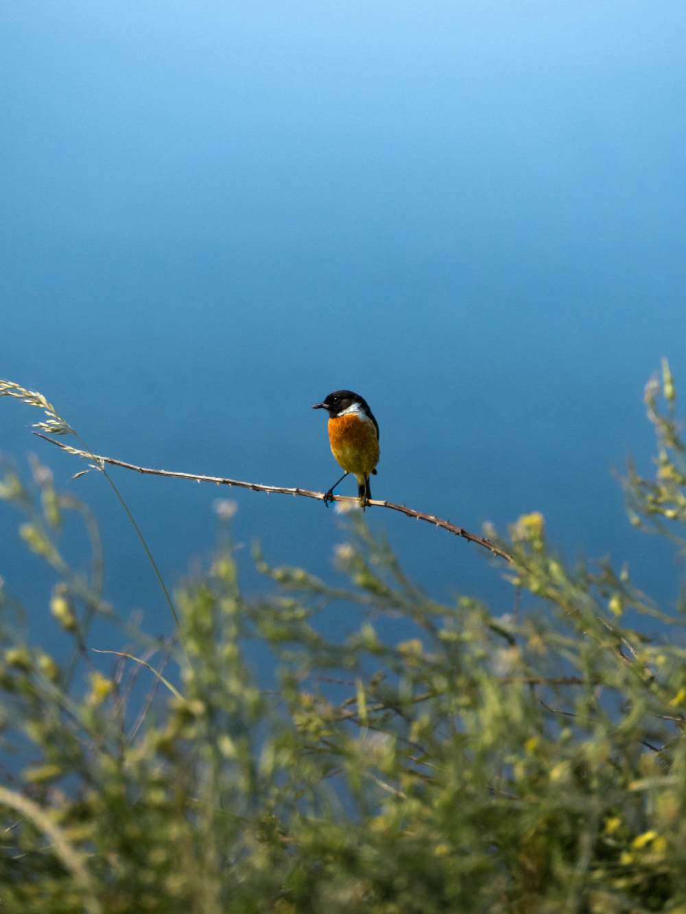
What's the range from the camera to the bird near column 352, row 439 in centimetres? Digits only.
113.9

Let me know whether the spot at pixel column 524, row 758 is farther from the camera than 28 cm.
yes

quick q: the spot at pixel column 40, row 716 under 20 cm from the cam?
no

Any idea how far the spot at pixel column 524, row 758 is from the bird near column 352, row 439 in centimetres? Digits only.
61.0

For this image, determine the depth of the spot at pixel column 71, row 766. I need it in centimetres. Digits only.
52.0

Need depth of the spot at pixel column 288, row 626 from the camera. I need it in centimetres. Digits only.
55.3

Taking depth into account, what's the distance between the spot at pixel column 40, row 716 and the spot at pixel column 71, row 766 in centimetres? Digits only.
2.4

